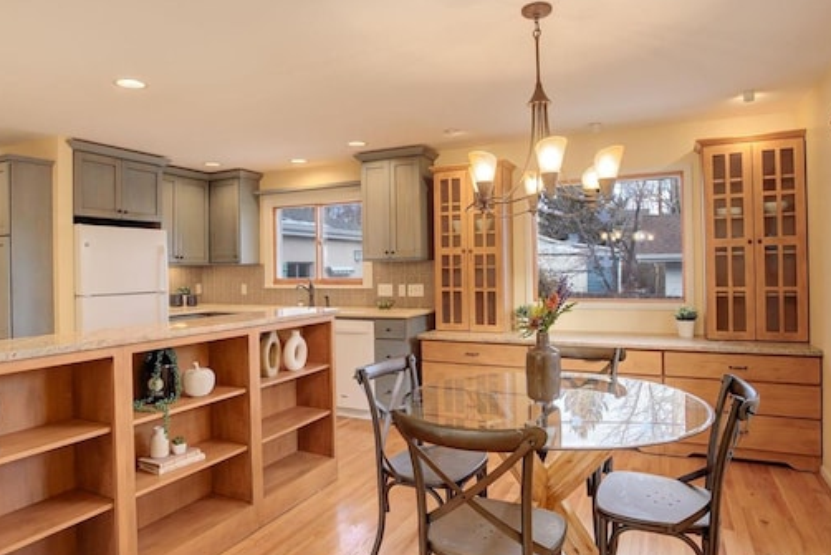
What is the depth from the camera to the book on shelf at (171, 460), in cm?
232.1
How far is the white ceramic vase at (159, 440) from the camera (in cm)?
233.2
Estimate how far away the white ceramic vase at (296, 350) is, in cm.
307.8
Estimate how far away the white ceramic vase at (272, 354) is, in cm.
291.0
